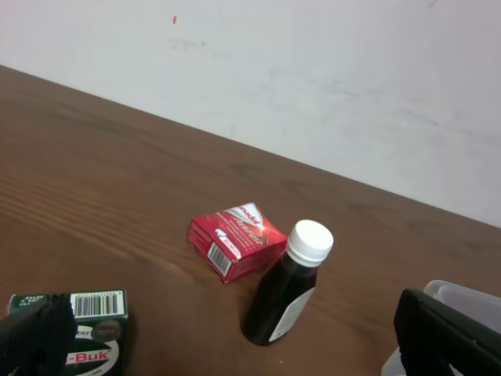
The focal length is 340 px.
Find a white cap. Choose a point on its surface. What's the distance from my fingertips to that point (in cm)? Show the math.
Where the fingertips would meet: at (223, 309), depth ≈ 9.5 cm
White cap: at (310, 242), depth ≈ 24.1 cm
Forward = object depth − fingertip depth = 24.1 − 9.5 = 14.6 cm
Right of the fingertips ≈ 6.0 cm
Down from the fingertips ≈ 0.4 cm
Distance = √(forward² + right² + down²) = √(14.6² + 6.0² + 0.4²) = 15.8 cm
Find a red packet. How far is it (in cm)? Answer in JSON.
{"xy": [235, 240], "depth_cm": 33.2}
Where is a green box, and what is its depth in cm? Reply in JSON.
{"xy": [89, 324], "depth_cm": 20.1}
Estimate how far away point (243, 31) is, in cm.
55.0
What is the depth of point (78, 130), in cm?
52.2
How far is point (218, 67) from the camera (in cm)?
58.5
